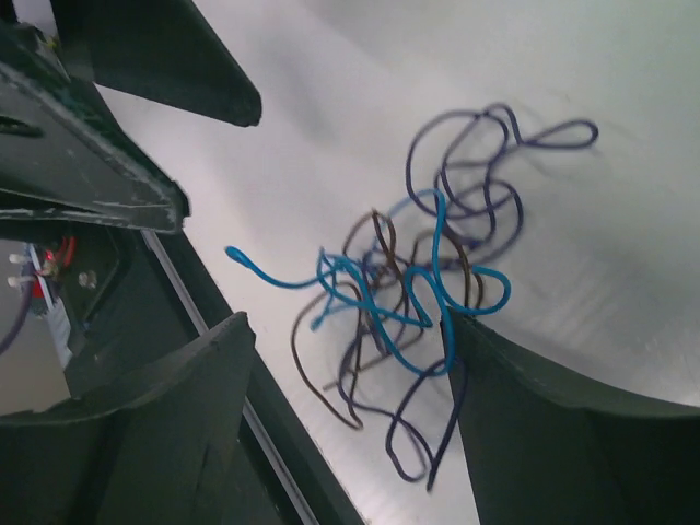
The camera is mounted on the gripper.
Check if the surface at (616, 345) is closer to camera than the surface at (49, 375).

yes

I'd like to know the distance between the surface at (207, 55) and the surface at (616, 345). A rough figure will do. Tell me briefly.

Roughly 7 inches in a straight line.

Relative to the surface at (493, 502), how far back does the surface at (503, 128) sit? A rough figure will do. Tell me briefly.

by 3 inches

